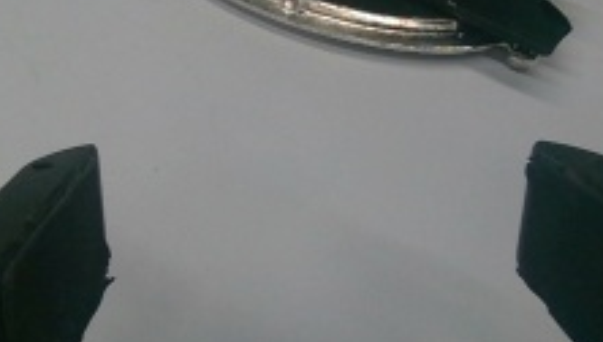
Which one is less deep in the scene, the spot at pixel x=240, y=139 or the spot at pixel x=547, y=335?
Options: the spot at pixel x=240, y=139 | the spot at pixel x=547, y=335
the spot at pixel x=547, y=335
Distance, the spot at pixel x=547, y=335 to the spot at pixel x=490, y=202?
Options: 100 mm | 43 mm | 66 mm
43 mm
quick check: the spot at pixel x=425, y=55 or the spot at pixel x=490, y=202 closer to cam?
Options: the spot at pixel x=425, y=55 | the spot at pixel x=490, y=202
the spot at pixel x=490, y=202
